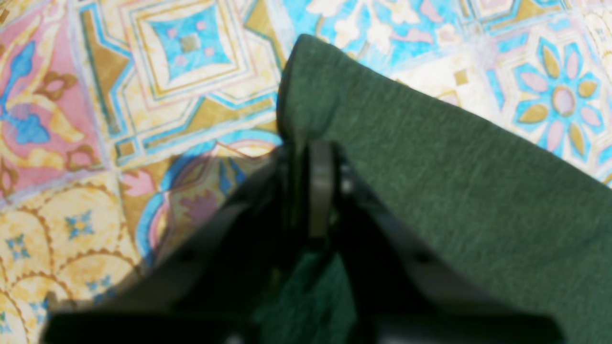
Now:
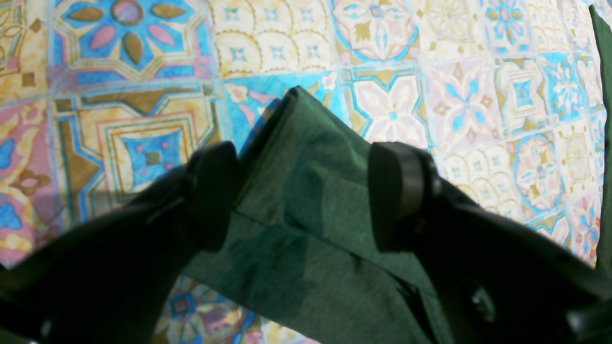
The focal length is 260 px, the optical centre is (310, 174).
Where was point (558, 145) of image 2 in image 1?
out of view
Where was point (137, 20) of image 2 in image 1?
out of view
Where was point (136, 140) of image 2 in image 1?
moved
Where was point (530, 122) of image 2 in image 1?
out of view
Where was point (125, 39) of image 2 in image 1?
out of view
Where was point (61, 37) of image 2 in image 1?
out of view
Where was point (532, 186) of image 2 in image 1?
out of view
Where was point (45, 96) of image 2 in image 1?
out of view
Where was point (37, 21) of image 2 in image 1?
out of view
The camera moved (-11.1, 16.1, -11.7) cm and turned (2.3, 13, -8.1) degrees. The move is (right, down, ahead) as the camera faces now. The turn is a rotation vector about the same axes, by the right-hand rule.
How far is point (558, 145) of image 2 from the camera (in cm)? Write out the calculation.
Match in image 1: out of view, so can't triangulate
Depth by eye ≈ 30.1 cm
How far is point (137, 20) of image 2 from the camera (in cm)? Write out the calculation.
Match in image 1: out of view, so can't triangulate
Depth by eye ≈ 15.8 cm
